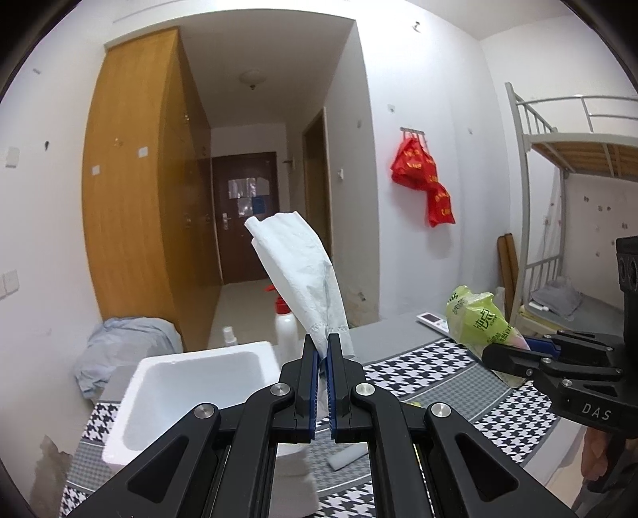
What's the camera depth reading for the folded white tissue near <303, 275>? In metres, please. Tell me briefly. It's roughly 0.13 m from the lens.
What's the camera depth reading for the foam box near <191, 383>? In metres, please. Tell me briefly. It's roughly 0.26 m from the lens.
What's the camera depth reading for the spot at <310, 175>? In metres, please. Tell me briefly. It's roughly 2.69 m from the lens.
